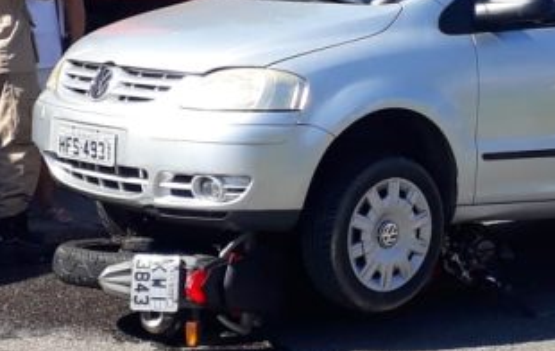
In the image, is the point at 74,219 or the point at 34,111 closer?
the point at 34,111

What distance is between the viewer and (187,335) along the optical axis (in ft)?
21.2

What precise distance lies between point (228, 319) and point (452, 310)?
45.9 inches

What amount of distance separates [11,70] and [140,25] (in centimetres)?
118

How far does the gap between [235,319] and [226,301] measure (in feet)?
0.92

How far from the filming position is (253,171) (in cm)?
611

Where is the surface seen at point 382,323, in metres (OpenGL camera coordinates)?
(0.45, -0.63, -6.85)

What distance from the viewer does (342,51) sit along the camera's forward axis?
639 centimetres

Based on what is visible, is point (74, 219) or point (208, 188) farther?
point (74, 219)

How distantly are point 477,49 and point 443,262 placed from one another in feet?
3.21

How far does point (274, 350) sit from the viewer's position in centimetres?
642

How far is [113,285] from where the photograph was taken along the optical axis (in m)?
6.39

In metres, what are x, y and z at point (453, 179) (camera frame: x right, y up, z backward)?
(0.74, -0.02, -6.77)

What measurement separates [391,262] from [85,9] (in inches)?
153

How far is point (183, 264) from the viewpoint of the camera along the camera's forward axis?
620 cm

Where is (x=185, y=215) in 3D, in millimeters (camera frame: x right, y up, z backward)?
(-356, -156, -6280)

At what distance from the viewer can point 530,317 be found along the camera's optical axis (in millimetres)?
7013

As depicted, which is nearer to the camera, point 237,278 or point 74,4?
point 237,278

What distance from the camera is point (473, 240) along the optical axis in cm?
713

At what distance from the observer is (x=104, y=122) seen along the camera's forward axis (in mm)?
6481

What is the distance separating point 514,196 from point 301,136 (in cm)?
125
